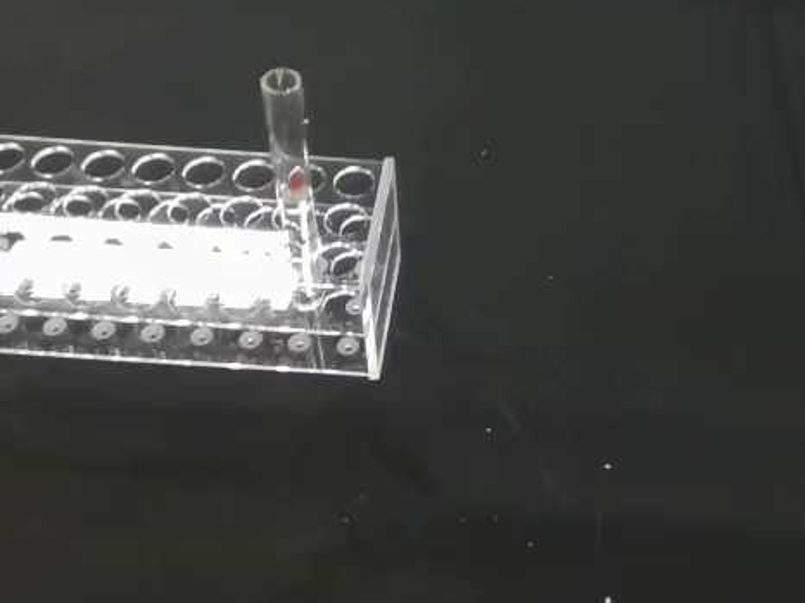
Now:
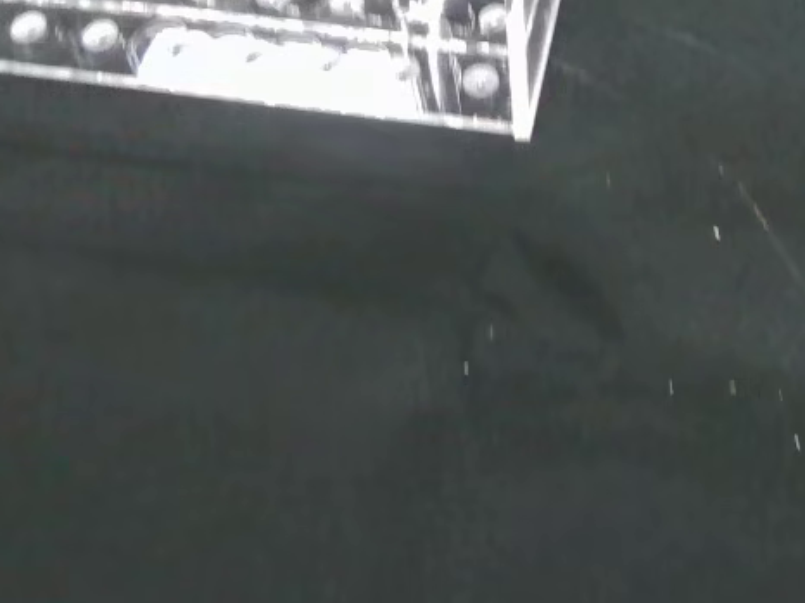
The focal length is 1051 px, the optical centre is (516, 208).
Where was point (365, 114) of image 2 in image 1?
[278, 370]
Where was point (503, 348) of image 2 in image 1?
[367, 508]
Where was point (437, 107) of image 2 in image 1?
[323, 365]
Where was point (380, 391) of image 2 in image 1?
[296, 539]
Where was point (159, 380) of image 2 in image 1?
[164, 543]
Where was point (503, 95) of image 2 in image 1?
[362, 353]
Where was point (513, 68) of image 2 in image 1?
[367, 339]
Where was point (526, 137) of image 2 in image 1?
[376, 377]
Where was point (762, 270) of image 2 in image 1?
[514, 451]
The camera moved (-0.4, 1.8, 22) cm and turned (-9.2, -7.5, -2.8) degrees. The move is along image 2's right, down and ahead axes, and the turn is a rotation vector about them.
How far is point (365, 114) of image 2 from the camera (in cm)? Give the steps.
Same point in image 1: (278, 370)
Lens distortion: small
With the camera's turn undone = (278, 370) rotated by (9.2, 7.5, 2.8) degrees = (418, 190)
Disparity in y = 190 − 114 = 76 px
Pixels from centre = 190 − 208 = -18 px
Depth = (focal length × move down − pixels from centre × move ahead) ÷ disparity = (1051 × 1.8 − (-18) × 22) ÷ 76 = (1891.8 − (-396)) ÷ 76 = 2287.8 ÷ 76 = 30.1 cm
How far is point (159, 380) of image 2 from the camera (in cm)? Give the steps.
Same point in image 1: (164, 543)
Lens distortion: small
With the camera's turn undone = (164, 543) rotated by (9.2, 7.5, 2.8) degrees = (310, 344)
Disparity in x = 310 − 159 = 151 px
Pixels from centre = 310 − 516 = -206 px
Depth = (focal length × move right − pixels from centre × move ahead) ÷ disparity = (1051 × (-0.4) − (-206) × 22) ÷ 151 = (-420.4 − (-4532)) ÷ 151 = 4111.6 ÷ 151 = 27.2 cm
